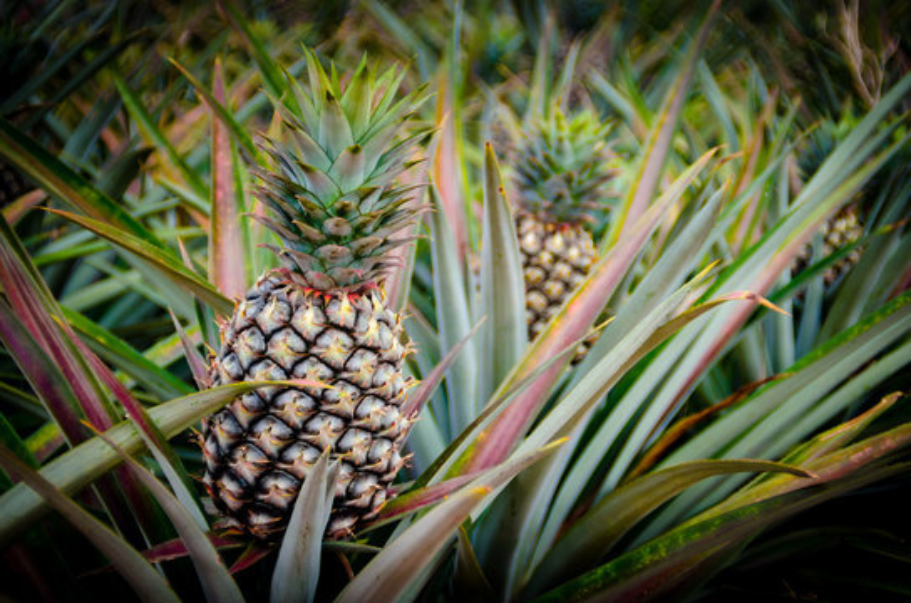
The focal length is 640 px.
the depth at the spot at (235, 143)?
around 23.8 inches
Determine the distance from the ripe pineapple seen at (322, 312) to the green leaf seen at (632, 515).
around 10.2 inches
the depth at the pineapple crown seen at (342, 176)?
around 16.5 inches
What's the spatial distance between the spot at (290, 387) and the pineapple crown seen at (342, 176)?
around 5.5 inches
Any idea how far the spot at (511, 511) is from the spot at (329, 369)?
around 6.5 inches
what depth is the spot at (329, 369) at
around 16.4 inches
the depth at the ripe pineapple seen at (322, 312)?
around 16.7 inches
